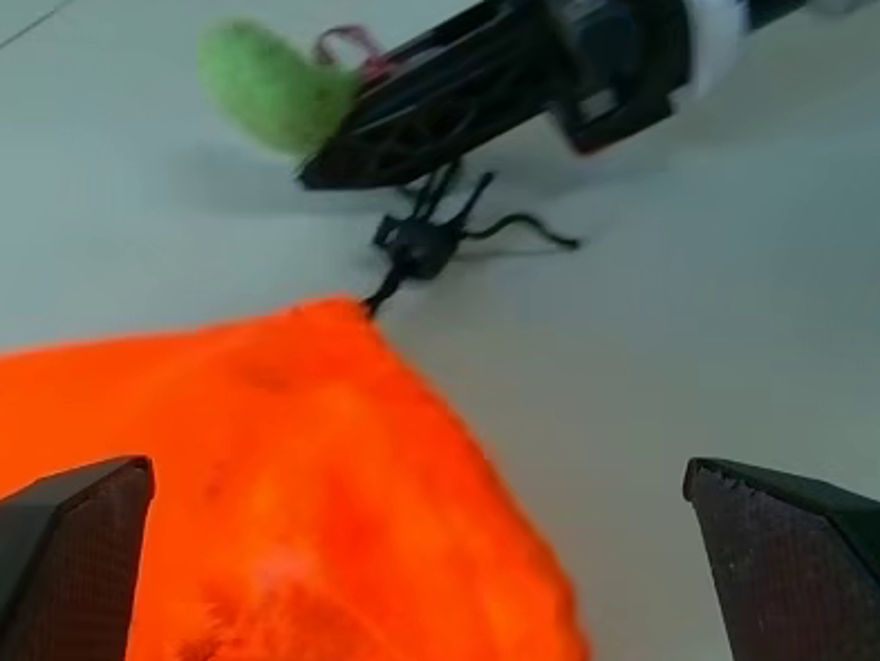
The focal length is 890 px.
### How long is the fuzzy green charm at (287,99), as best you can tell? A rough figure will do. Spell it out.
Four centimetres.

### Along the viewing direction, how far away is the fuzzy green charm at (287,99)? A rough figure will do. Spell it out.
Twenty-three centimetres.

